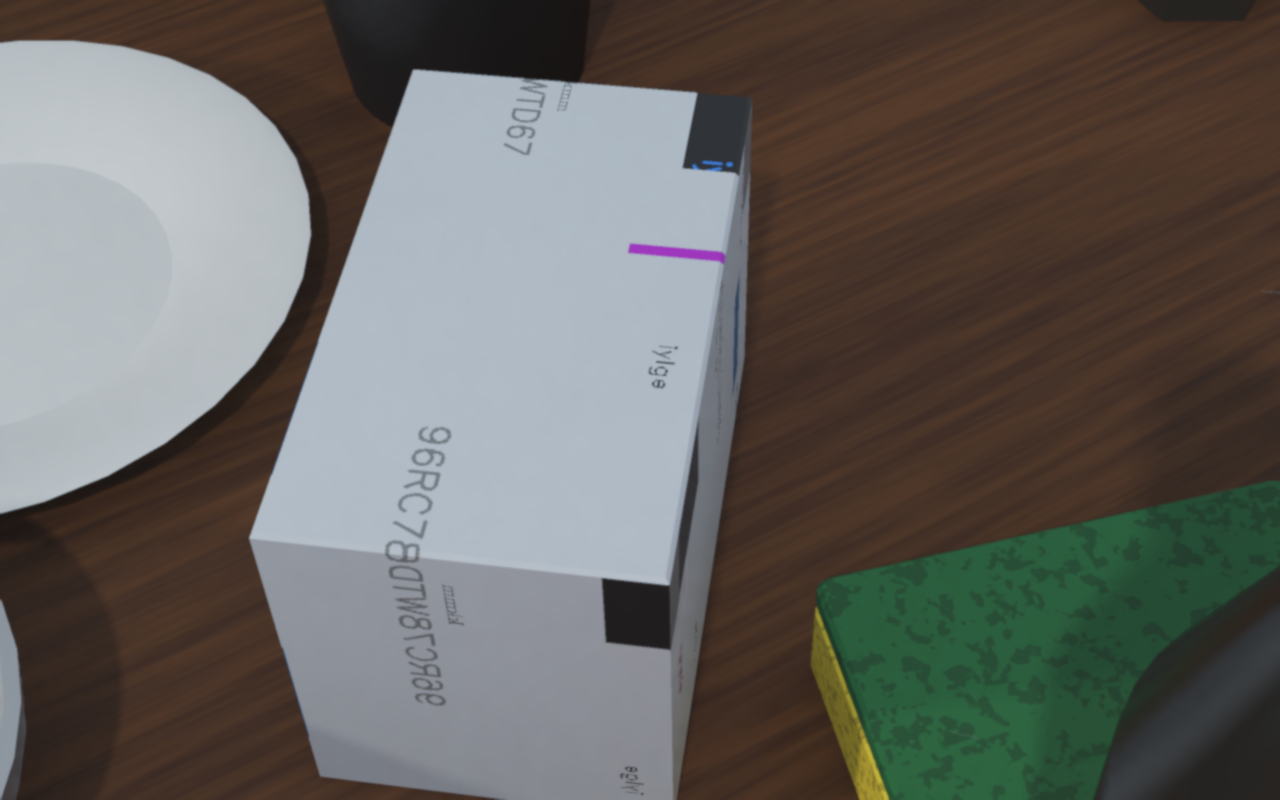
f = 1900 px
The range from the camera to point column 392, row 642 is 0.33 m.
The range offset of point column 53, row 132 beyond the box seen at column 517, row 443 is 0.16 m.
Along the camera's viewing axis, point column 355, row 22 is 0.47 m out.
